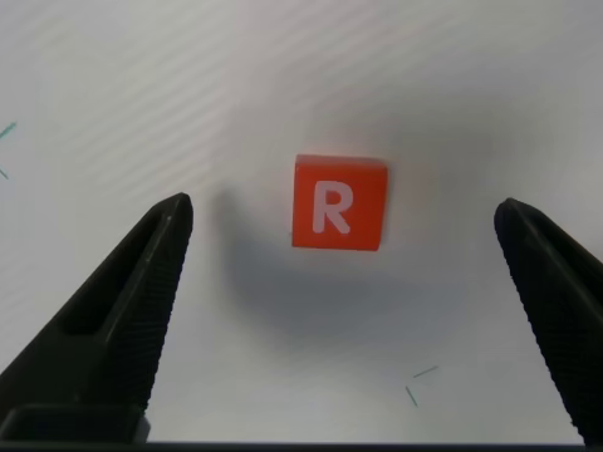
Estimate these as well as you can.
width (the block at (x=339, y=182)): 3cm.
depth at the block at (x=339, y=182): 13cm.
